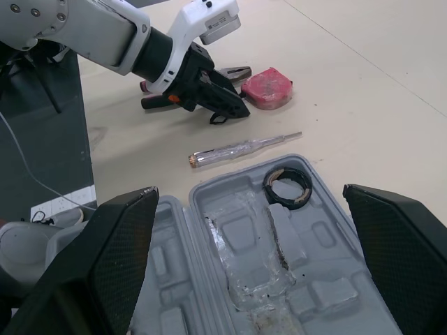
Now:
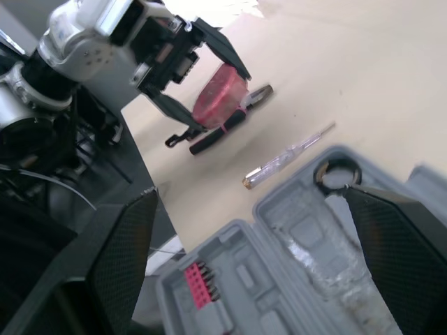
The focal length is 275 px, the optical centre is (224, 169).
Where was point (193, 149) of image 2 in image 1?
[146, 102]
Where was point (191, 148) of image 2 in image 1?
[143, 100]
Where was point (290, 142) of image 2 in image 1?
[251, 134]
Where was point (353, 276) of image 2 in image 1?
[270, 292]
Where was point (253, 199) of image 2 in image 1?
[194, 181]
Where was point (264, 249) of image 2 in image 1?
[189, 238]
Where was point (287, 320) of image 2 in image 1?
[190, 320]
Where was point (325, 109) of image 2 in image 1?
[295, 115]
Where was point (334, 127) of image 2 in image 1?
[299, 135]
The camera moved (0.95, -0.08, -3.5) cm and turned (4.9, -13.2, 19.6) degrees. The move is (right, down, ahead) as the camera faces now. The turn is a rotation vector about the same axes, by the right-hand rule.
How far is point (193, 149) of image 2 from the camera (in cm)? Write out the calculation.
Match in image 1: (146, 102)
Lens distortion: small
With the camera's turn undone = (146, 102) rotated by (-4.9, 13.2, -19.6) degrees = (198, 146)
Parallax in x = 198 - 193 = 5 px, too small to triangulate
Depth by eye: about 41.8 cm
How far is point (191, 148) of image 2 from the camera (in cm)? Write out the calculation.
Match in image 1: (143, 100)
Lens distortion: small
With the camera's turn undone = (143, 100) rotated by (-4.9, 13.2, -19.6) degrees = (195, 146)
Parallax in x = 195 - 191 = 4 px, too small to triangulate
Depth by eye: about 42.1 cm
